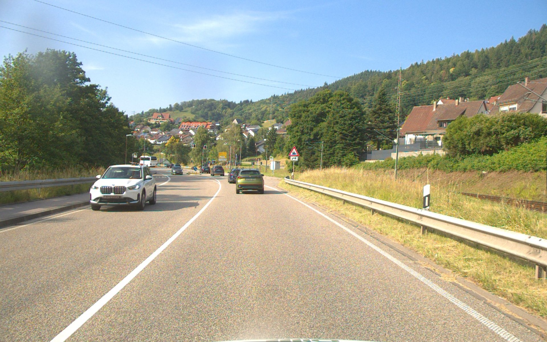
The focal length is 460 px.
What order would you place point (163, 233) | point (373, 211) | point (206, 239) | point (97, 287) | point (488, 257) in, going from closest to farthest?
point (97, 287) → point (488, 257) → point (206, 239) → point (163, 233) → point (373, 211)

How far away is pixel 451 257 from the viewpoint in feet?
23.5

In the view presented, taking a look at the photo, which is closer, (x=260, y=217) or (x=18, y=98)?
(x=260, y=217)

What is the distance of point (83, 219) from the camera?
14.0 meters

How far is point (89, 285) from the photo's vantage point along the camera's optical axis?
5.94 metres

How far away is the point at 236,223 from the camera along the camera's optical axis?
13019 millimetres

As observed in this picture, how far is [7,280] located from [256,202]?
14694 mm

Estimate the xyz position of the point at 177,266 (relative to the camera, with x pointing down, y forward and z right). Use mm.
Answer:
(1465, 7198, -1564)

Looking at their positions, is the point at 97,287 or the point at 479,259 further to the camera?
the point at 479,259

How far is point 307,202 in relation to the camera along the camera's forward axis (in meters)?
21.2

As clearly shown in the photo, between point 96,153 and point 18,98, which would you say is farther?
point 96,153

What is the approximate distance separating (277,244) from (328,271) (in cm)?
263

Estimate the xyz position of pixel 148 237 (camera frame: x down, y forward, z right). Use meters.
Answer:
(1.46, 10.17, -2.86)

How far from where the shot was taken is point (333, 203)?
58.6ft

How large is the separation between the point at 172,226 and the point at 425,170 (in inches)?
2267

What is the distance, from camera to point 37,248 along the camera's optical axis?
8.81 m

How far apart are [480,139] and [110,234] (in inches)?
1997

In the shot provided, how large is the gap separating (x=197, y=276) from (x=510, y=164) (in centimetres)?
4563

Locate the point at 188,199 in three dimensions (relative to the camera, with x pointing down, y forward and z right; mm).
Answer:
(1475, 22917, -4463)

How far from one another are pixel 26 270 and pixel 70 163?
26613mm

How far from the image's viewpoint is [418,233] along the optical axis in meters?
9.57

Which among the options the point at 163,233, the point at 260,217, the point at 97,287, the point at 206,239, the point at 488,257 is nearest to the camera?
the point at 97,287

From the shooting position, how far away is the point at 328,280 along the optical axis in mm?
6316
